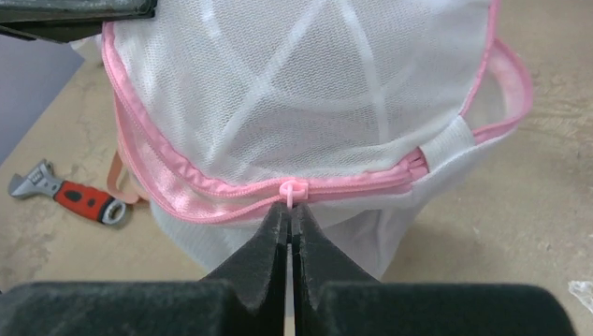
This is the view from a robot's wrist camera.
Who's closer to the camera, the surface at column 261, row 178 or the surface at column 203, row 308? The surface at column 203, row 308.
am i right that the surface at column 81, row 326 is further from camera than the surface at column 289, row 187 No.
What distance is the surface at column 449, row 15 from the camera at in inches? Approximately 6 inches.
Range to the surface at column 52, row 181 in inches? Approximately 21 inches.
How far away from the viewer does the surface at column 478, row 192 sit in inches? Approximately 12 inches.
